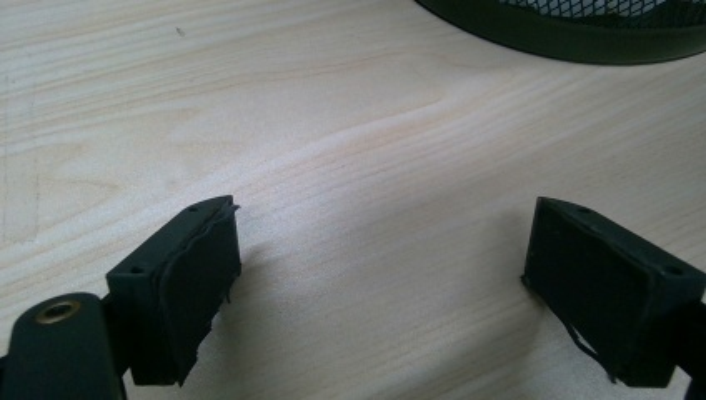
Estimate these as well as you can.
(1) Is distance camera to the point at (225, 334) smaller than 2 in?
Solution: No.
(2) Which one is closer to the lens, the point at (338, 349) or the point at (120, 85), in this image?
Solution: The point at (338, 349).
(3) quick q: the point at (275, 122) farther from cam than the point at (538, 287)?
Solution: Yes.
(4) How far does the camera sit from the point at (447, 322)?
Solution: 4.2 in.
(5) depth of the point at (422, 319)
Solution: 4.2 in.
